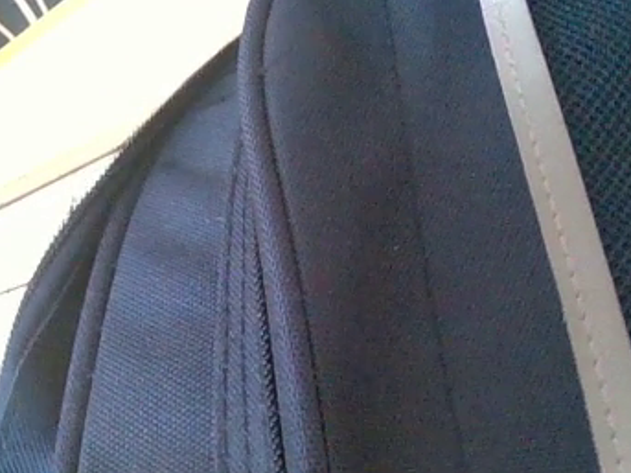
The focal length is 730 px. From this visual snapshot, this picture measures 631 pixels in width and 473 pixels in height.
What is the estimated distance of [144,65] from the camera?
594 mm

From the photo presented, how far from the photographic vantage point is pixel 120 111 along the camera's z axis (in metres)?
0.658

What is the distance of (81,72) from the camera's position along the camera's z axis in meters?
0.609

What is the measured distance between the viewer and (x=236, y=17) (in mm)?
540

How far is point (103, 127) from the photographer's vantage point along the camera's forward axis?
2.251 ft

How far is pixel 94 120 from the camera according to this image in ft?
2.221

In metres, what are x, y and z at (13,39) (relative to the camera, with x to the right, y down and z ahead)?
(-0.236, -0.153, 0.580)

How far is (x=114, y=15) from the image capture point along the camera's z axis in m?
0.543

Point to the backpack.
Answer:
(453, 232)

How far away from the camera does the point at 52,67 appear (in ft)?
1.979
